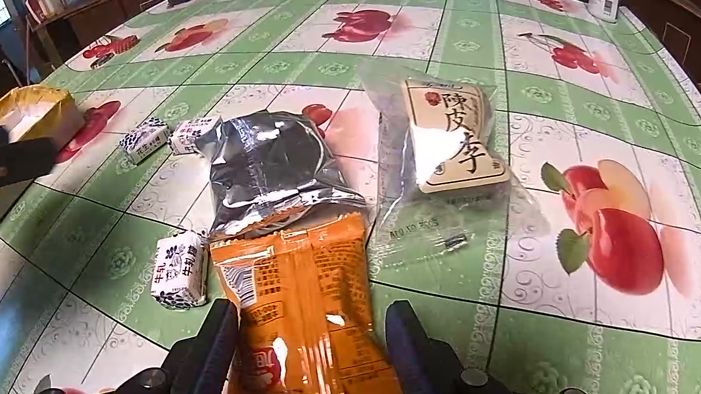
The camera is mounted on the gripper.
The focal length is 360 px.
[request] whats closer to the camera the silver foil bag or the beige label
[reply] The beige label is closer.
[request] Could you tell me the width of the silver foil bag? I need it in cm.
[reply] I'd put it at 6.1 cm.
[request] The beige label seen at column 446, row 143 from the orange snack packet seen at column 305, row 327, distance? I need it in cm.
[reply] Roughly 9.0 cm.
